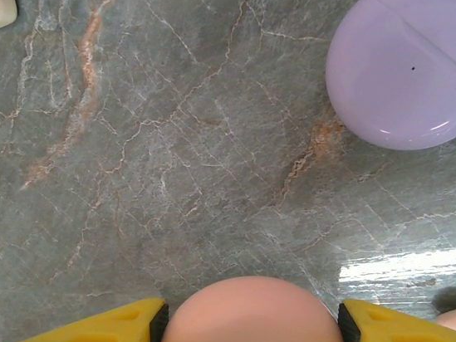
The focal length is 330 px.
Find a lilac case. Give the pixel, then the depth in cm.
<421, 70>, 8.7 cm
What's the straight-line gap from fingertip to the pale pink rounded charging case located at <251, 339>? Report lengths in cm. Digits only.
2.1
